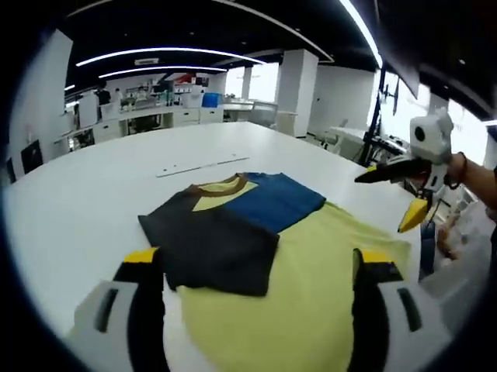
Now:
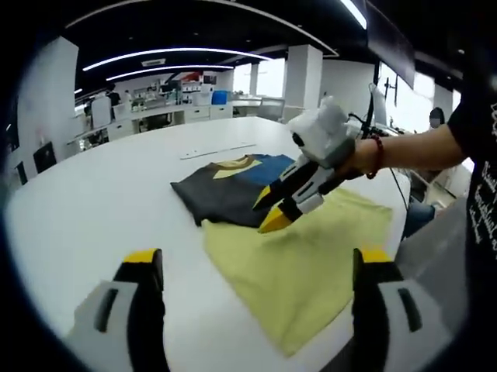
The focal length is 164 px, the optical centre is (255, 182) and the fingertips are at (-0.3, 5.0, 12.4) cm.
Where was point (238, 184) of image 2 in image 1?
[225, 221]
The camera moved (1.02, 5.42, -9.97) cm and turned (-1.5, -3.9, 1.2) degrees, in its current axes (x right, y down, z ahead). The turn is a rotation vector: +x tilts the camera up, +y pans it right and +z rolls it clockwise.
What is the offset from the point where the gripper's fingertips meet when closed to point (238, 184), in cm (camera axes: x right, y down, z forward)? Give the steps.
Same point in image 1: (225, 221)
Lens distortion: small
Corrected for the turn = (225, 221) rotated by (1.5, 3.9, -1.2) degrees = (237, 217)
Shift in y = 217 - 184 = 33 px
Pixels from centre = 217 - 182 = 35 px
Depth = (focal length × move down - pixels from centre × move ahead) / shift = (164 × 5.42 - 35 × (-9.97)) / 33 = (888.88 - (-348.95)) / 33 = 1237.83 / 33 = 37.5 cm
Right of the camera ≈ -4.1 cm
Down from the camera ≈ 0.5 cm
Offset = (right, down, depth) - fingertips = (-4.1, 0.5, 37.5) - (-0.3, 5.0, 12.4) = (-3.8, -4.5, 25.1) cm
Would the fingertips close on that exact spot? no
